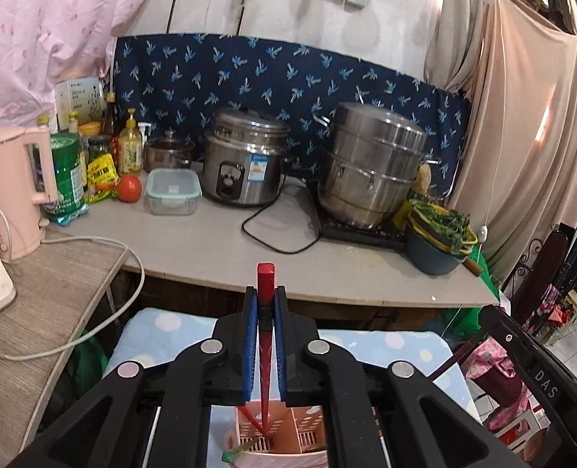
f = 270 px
[INFO] depth reading for the red chopstick at (265, 281): 11.2 cm
[INFO] depth reading for the grey counter at (220, 246): 61.4 cm
[INFO] depth reading for the wooden side shelf at (43, 290): 31.7 cm
[INFO] depth reading for the steel steamer pot at (371, 166): 65.2 cm
